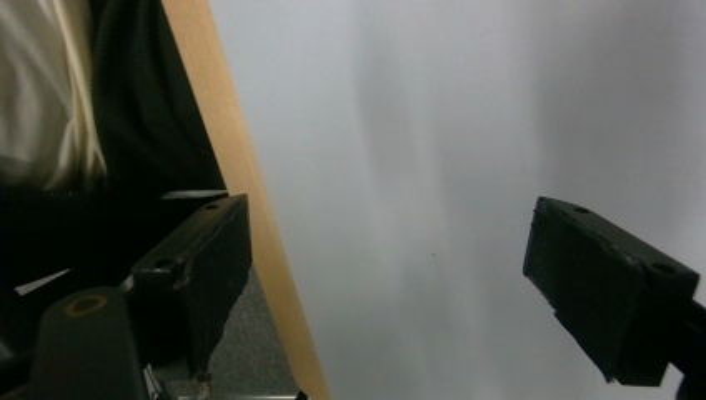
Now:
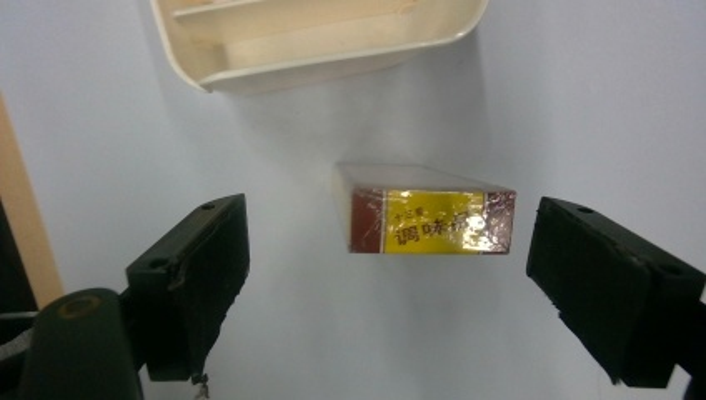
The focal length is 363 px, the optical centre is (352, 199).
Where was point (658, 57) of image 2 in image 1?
out of view
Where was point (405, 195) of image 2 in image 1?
moved
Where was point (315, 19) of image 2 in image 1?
out of view
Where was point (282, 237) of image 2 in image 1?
[556, 46]
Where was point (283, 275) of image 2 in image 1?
[550, 114]
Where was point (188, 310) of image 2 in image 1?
on the gripper
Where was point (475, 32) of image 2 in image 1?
out of view
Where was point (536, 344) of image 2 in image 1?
out of view
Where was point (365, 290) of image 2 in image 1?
[697, 140]
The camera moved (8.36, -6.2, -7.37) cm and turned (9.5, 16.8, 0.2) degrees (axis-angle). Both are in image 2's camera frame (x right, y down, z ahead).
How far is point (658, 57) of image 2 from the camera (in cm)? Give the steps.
Same point in image 1: out of view, so can't triangulate
Estimated depth ≈ 25.3 cm
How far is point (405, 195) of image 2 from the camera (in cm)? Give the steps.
Same point in image 1: it moved, so can't triangulate
Estimated depth ≈ 12.4 cm
